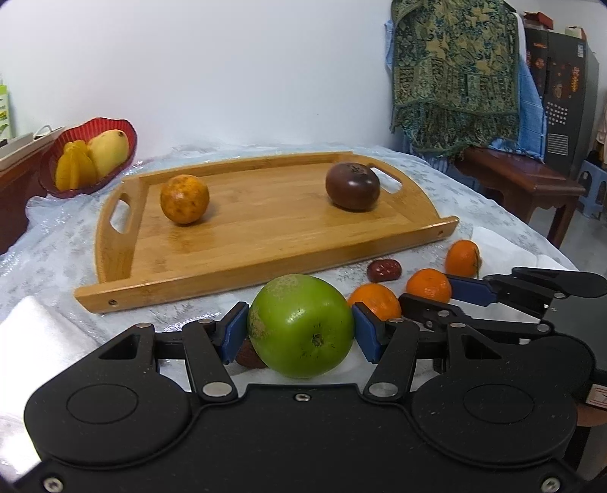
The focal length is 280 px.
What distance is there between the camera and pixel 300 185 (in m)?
0.379

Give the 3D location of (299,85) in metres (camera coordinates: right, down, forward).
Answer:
(-0.006, -0.403, 0.671)

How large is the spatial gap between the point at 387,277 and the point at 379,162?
22.2 centimetres

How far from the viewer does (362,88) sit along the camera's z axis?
0.723 meters

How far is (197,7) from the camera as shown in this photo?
1.558 feet

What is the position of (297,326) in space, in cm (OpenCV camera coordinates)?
(-0.2, 3.8, 12.0)

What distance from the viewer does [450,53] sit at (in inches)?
24.07

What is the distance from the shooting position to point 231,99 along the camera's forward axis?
638mm

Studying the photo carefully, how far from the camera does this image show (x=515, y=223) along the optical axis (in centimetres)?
37.8

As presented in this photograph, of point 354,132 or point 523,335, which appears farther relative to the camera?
point 354,132

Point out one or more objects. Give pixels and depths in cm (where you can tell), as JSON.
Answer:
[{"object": "red bowl", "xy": [125, 129]}, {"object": "green apple", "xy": [302, 315], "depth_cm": 12.2}, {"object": "patterned cloth", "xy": [455, 76], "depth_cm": 65.7}]

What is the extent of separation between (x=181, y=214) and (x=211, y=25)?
562 millimetres

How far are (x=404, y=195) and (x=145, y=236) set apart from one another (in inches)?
11.94

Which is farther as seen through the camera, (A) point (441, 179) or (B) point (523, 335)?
(A) point (441, 179)

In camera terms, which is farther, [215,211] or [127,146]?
[127,146]

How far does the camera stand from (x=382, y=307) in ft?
0.587

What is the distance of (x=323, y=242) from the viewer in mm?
235

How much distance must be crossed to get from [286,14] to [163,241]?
64.9cm
